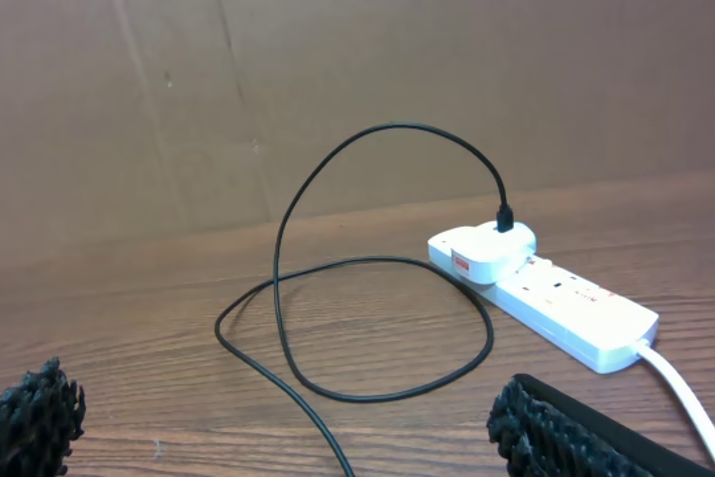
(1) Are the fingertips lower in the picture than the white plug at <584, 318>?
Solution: Yes.
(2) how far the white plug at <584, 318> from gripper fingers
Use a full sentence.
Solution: The white plug at <584, 318> is located 30.7 cm from the end effector's fingertips.
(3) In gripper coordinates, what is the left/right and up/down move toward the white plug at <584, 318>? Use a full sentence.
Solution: In the gripper's frame, pointing the fingers straight at the white plug at <584, 318> calls for a shift of 21.1 cm to the right and 11.4 cm down.
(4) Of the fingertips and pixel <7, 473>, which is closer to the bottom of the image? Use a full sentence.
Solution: Pixel <7, 473> is nearer the bottom of the image than the fingertips.
